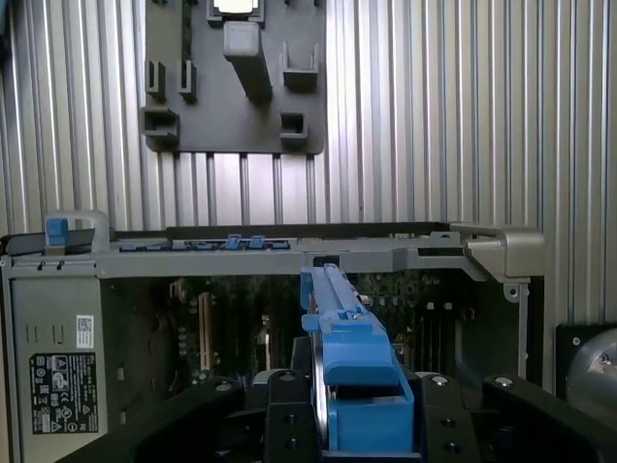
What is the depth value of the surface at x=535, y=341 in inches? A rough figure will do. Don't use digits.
twelve inches
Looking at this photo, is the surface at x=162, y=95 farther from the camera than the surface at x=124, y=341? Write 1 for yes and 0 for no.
1
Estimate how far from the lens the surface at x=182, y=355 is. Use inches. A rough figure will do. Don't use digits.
seventeen inches
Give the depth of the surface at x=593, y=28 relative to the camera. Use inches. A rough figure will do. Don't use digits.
eighteen inches
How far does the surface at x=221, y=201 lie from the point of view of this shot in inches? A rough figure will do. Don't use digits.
eighteen inches
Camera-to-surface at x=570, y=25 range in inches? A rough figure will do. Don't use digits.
eighteen inches
